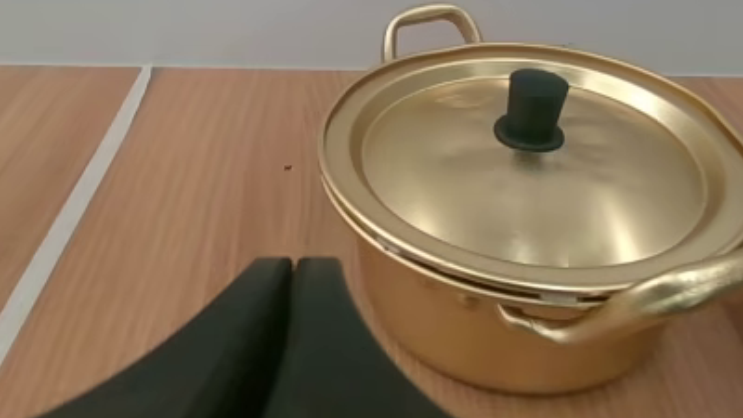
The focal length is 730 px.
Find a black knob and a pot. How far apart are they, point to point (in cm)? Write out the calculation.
Black knob: pixel (528, 129), depth ≈ 27.3 cm
Pot: pixel (548, 203), depth ≈ 25.2 cm
Difference across the image ≈ 2.6 cm
Depth difference = 27.3 - 25.2 = 2.1 cm
Distance = √(difference across the image² + depth difference²) = √(2.6² + 2.1²) = 3.3 cm
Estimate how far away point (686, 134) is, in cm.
29.8
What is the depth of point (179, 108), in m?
0.449
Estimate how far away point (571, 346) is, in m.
0.220
